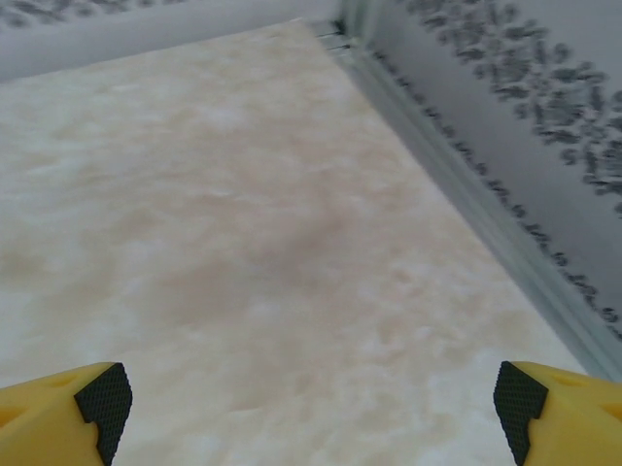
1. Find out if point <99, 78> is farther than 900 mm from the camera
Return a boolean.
False
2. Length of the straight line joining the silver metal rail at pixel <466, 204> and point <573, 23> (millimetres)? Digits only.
155
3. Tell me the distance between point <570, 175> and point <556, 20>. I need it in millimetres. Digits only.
122
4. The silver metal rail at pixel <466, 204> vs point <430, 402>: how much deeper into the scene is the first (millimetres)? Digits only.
103
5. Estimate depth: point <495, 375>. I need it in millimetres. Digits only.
262
